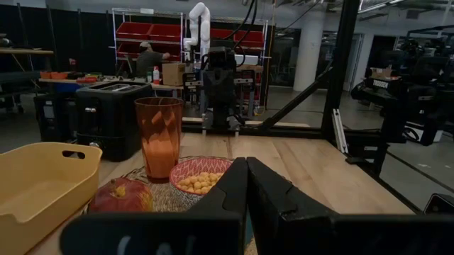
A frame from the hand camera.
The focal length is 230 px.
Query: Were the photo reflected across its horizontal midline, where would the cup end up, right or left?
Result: Left
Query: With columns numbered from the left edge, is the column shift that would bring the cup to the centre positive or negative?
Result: Positive
